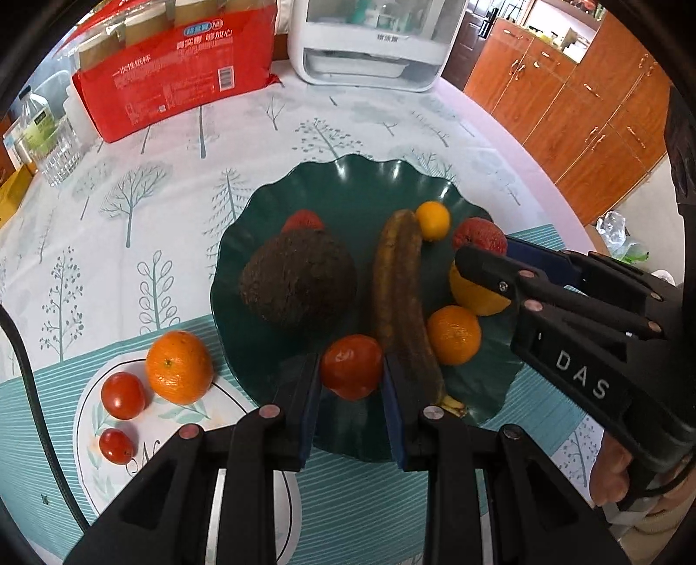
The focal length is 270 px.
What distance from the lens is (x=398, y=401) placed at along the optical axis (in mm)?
84

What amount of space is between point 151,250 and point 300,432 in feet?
0.676

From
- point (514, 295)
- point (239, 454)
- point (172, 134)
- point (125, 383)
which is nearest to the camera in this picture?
point (239, 454)

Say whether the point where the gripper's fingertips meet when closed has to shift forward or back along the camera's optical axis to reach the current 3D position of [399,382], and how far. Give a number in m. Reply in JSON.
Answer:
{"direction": "back", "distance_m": 0.036}

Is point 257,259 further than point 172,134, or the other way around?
point 172,134

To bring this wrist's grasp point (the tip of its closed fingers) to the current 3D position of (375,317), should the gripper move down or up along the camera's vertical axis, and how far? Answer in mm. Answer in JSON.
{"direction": "up", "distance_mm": 22}

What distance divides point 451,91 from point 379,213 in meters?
0.442

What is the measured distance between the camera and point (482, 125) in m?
0.356

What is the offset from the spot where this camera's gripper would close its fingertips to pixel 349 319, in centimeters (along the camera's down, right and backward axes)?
(-1.8, 0.3, -4.8)

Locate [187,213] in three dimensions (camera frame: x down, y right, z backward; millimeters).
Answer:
(-73, -143, -203)

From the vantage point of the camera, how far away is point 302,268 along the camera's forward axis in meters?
0.135

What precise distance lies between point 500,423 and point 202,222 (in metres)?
0.300

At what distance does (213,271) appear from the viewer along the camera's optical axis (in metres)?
0.186

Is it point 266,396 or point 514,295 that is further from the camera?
point 266,396

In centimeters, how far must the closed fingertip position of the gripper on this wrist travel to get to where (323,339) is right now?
4.4

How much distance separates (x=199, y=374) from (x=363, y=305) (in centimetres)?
11.5

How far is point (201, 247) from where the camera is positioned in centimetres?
19.2

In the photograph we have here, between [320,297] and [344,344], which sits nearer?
[344,344]

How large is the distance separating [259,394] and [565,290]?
15.3 cm

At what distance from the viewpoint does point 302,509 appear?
132mm

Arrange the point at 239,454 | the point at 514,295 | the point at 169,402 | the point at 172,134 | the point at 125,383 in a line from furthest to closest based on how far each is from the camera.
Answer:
the point at 172,134 > the point at 169,402 > the point at 125,383 > the point at 514,295 > the point at 239,454

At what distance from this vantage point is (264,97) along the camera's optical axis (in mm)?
294

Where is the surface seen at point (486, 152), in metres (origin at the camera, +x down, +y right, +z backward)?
(-0.210, 0.208, -0.316)

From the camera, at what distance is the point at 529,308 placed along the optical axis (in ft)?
0.227

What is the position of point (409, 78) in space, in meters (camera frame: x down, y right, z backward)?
(-0.373, 0.110, -0.340)

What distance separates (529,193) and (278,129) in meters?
0.346

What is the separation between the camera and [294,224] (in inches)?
6.77
